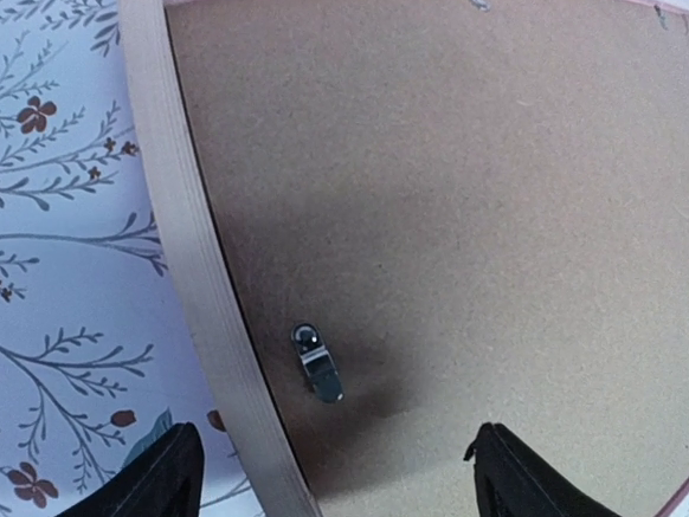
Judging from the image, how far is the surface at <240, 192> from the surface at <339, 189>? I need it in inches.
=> roughly 1.2 inches
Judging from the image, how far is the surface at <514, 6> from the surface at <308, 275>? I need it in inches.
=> roughly 5.8 inches
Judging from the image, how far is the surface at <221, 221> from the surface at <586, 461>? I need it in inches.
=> roughly 7.1 inches
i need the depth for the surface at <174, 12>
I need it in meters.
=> roughly 0.111 meters
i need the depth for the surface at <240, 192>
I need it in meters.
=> roughly 0.116 meters
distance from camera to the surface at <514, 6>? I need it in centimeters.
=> roughly 14.6 centimeters
